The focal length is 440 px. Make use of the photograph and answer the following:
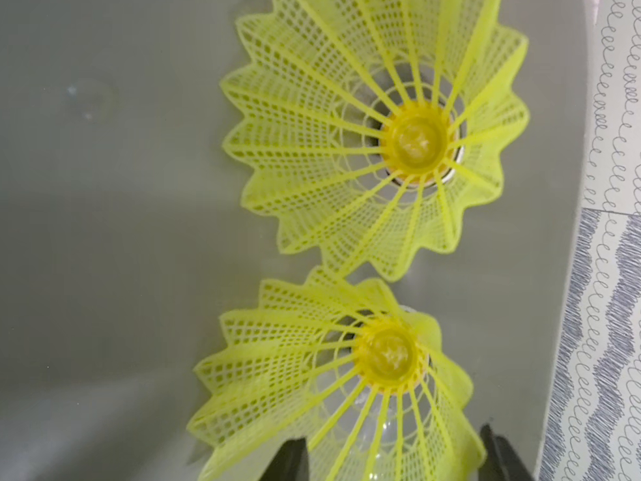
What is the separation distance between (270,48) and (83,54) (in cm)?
3.6

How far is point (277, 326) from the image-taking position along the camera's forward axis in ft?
0.377

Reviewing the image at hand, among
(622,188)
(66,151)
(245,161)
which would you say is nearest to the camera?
(66,151)

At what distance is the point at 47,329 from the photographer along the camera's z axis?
8.2 centimetres

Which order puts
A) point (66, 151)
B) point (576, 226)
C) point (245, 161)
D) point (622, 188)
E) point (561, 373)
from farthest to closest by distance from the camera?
point (561, 373) > point (622, 188) > point (576, 226) > point (245, 161) > point (66, 151)

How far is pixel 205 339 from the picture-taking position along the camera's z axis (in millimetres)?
105

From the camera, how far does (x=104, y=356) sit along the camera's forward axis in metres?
0.090

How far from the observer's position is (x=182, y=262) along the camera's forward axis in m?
0.097

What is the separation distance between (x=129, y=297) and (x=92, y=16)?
4.6 cm

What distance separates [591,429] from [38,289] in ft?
1.930

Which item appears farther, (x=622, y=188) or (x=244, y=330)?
(x=622, y=188)

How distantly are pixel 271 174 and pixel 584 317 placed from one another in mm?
515

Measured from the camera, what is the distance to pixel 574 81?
115mm

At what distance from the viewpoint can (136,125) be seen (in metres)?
0.085

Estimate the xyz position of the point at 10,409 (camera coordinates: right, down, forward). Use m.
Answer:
(-0.048, 0.025, 0.081)

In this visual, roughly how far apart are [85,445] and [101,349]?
1.7 centimetres

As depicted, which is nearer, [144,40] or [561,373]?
[144,40]

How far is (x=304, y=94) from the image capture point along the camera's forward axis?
0.349 feet

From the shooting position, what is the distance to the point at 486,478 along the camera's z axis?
0.088 meters

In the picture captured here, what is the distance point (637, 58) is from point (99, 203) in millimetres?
559

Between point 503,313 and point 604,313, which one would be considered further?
point 604,313

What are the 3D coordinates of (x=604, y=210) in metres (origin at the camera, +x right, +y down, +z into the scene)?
(0.333, -0.033, 0.465)

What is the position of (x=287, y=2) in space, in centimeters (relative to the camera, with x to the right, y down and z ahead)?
(-0.7, -4.9, 9.6)
